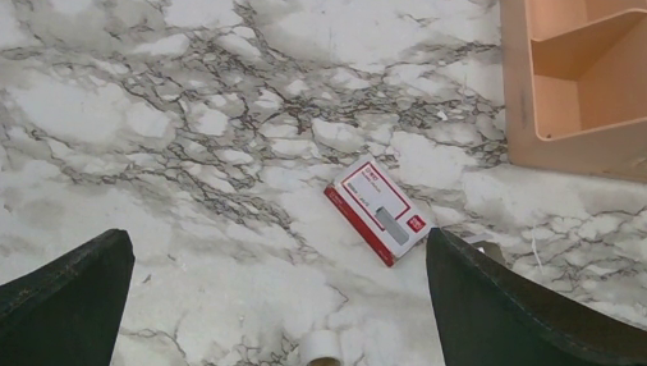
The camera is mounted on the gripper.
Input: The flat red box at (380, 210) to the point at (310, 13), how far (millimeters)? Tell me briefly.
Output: About 174 millimetres apart.
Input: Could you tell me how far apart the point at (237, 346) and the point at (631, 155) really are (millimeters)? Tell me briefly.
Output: Looks like 295 millimetres.
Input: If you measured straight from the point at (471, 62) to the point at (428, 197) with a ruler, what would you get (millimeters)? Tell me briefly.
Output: 125 millimetres or so.
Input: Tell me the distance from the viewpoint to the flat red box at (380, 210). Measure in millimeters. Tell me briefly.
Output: 369 millimetres, roughly.
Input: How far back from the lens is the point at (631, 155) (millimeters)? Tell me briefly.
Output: 388 millimetres.
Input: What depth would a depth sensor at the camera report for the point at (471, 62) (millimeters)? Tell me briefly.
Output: 443 millimetres from the camera.
